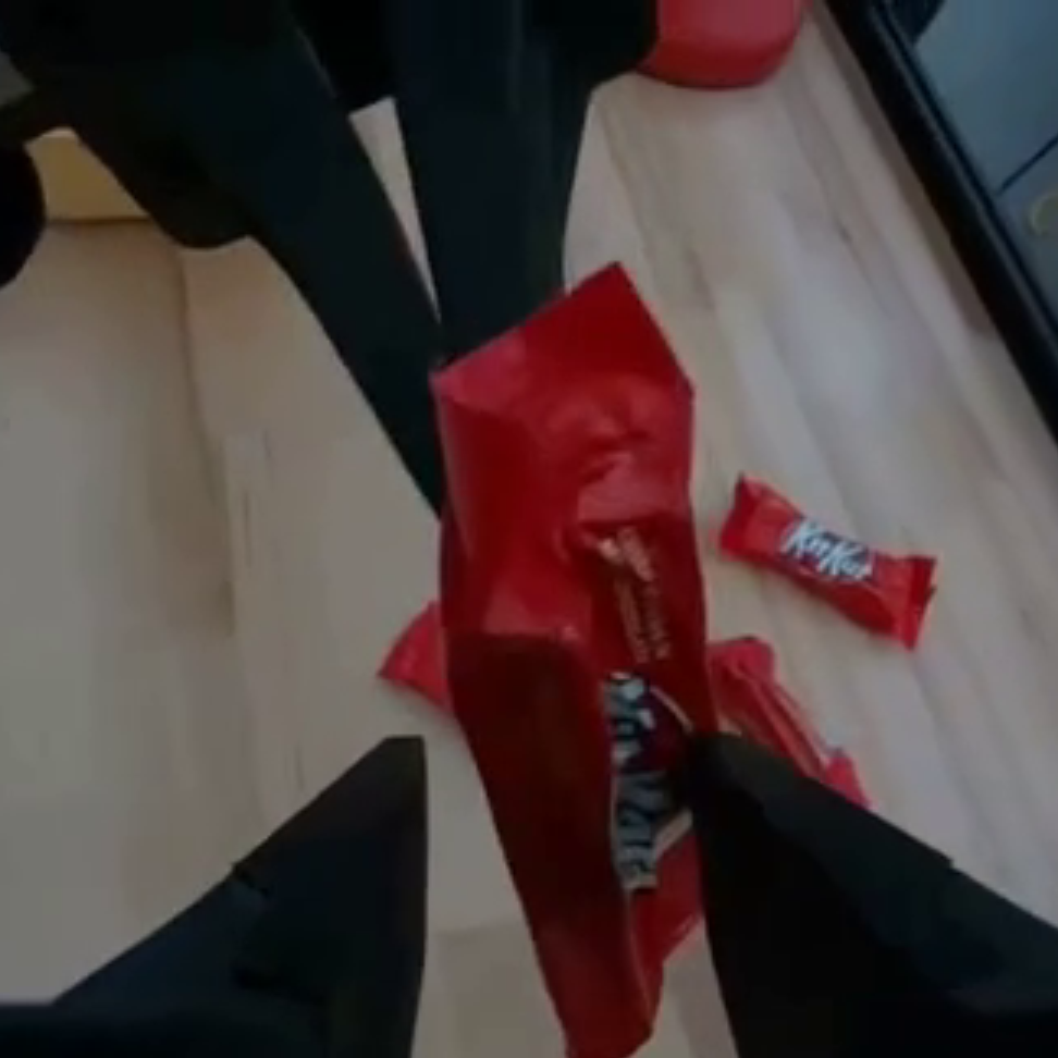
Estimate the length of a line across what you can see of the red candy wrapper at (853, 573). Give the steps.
True size ≈ 8.5 cm
Edges: (729, 519), (926, 606)
Size in pixels = sqrt((926 - 729)^2 + (606 - 519)^2) = 215 px
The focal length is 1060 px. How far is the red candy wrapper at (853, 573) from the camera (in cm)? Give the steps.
Distance = focal length * true size / size in pixels = 1060 * 8.5 / 215 = 41.9 cm
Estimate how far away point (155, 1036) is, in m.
0.038
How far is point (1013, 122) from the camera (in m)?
2.122
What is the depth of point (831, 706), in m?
0.391
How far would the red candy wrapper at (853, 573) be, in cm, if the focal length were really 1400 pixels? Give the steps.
Distance = focal length * true size / size in pixels = 1400 * 8.5 / 215 = 55.3 cm
